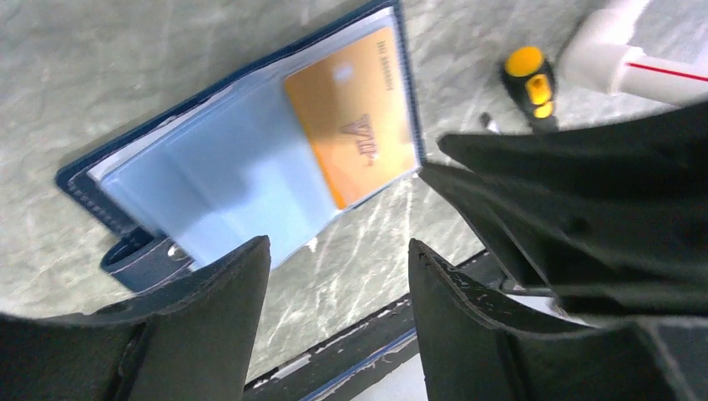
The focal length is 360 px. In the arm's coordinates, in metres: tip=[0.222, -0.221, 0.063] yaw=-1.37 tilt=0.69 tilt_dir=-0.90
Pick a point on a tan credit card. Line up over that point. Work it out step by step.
Tan credit card: pixel (345, 92)
Where the gripper would land: (288, 196)
Error right in the image: about 0.032 m
Error up in the image: about 0.048 m
Image right, in the arm's axes = (cos(yaw), sin(yaw)) = (cos(-1.37), sin(-1.37)) = (0.199, -0.980)
Image up, in the arm's axes = (-sin(yaw), cos(yaw)) = (0.980, 0.199)
Move = error right * image right + error up * image up = 0.032 * (0.199, -0.980) + 0.048 * (0.980, 0.199) = (0.053, -0.022) m
Target = tip + move = (0.222, -0.221) + (0.053, -0.022) = (0.275, -0.243) m
Distance to move = sqrt(0.053^2 + (-0.022)^2) = 0.057 m
Lined up already (within 0.02 m)? 0.057 >= 0.02, so no
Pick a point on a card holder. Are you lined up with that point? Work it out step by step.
Card holder: pixel (185, 167)
Where the gripper would land: (288, 196)
Error right in the image: about -0.042 m
Error up in the image: about 0.030 m
Image right, in the arm's axes = (cos(yaw), sin(yaw)) = (cos(-1.37), sin(-1.37)) = (0.199, -0.980)
Image up, in the arm's axes = (-sin(yaw), cos(yaw)) = (0.980, 0.199)
Move = error right * image right + error up * image up = -0.042 * (0.199, -0.980) + 0.030 * (0.980, 0.199) = (0.021, 0.047) m
Target = tip + move = (0.222, -0.221) + (0.021, 0.047) = (0.243, -0.174) m
Distance to move = sqrt(0.021^2 + 0.047^2) = 0.051 m
Lined up (within 0.02 m)? 0.051 >= 0.02, so no
